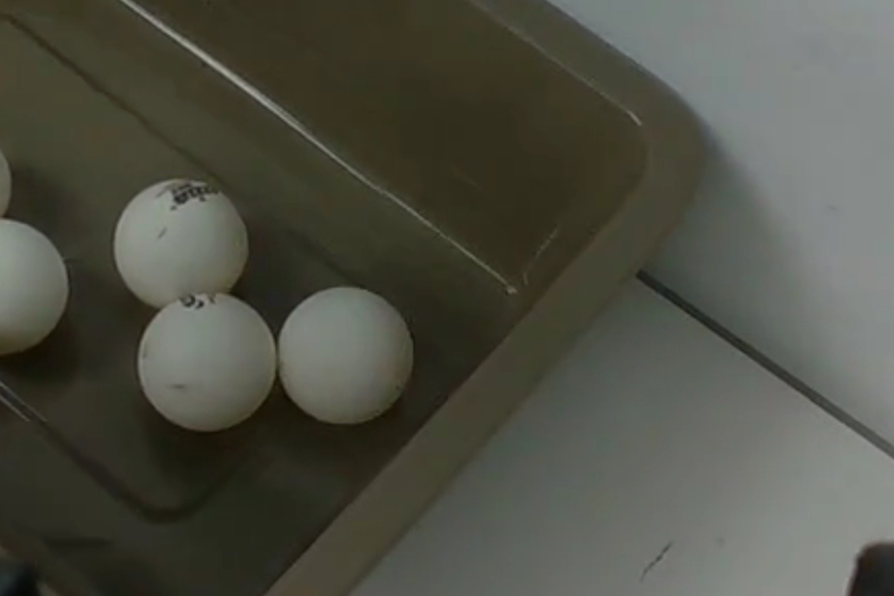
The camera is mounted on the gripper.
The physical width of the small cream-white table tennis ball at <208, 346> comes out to 0.039 m.
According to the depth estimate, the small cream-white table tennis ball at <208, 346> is 0.524 m from the camera.
